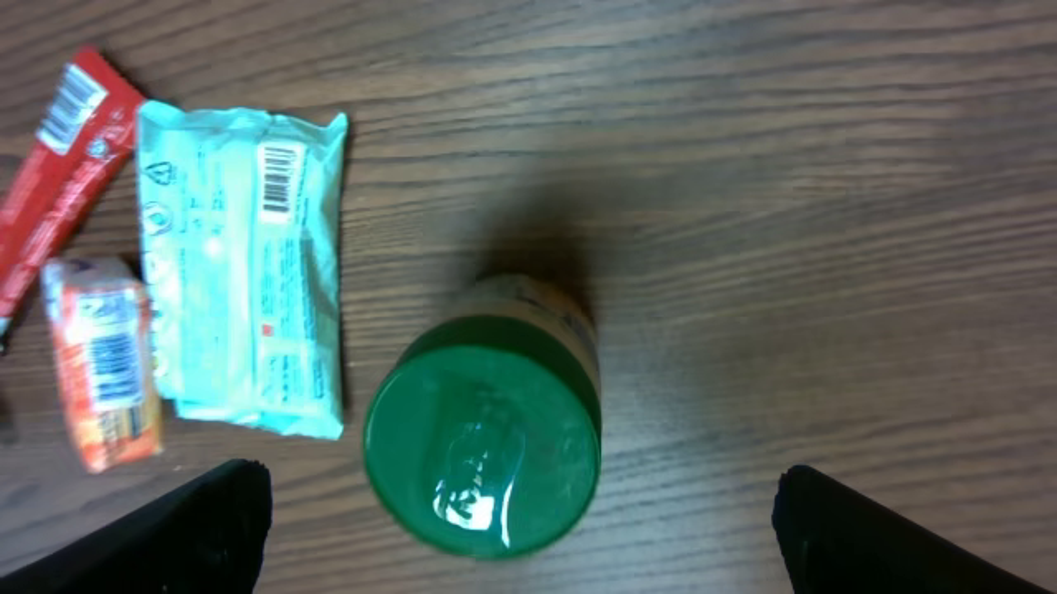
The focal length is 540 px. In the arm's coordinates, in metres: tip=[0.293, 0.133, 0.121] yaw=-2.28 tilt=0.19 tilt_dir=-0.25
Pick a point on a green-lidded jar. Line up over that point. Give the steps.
Green-lidded jar: at (483, 431)
Going straight down, the gripper lands at: (538, 388)
Error right in the picture ≈ -0.014 m
Error up in the picture ≈ -0.013 m
Picture right, in the arm's axes = (cos(yaw), sin(yaw)) = (cos(-2.28), sin(-2.28)) = (-0.651, -0.759)
Picture up, in the arm's axes = (-sin(yaw), cos(yaw)) = (0.759, -0.651)
Move = error right × picture right + error up × picture up = -0.014 × (-0.651, -0.759) + (-0.013) × (0.759, -0.651) = (-0.001, 0.019) m
Target = tip + move = (0.293, 0.133) + (-0.001, 0.019) = (0.292, 0.152) m
Length of the move = √((-0.001)² + 0.019²) = 0.019 m
Lined up already (within 0.02 m)? 0.019 < 0.02, so yes
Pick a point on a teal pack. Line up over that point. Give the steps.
Teal pack: at (240, 165)
Going straight down, the gripper lands at: (538, 388)
Error right in the picture ≈ -0.116 m
Error up in the picture ≈ 0.054 m
Picture right, in the arm's axes = (cos(yaw), sin(yaw)) = (cos(-2.28), sin(-2.28)) = (-0.651, -0.759)
Picture up, in the arm's axes = (-sin(yaw), cos(yaw)) = (0.759, -0.651)
Move = error right × picture right + error up × picture up = -0.116 × (-0.651, -0.759) + 0.054 × (0.759, -0.651) = (0.117, 0.053) m
Target = tip + move = (0.293, 0.133) + (0.117, 0.053) = (0.410, 0.186) m
Length of the move = √(0.117² + 0.053²) = 0.128 m
Lined up already (within 0.02 m)? 0.128 ≥ 0.02, so no
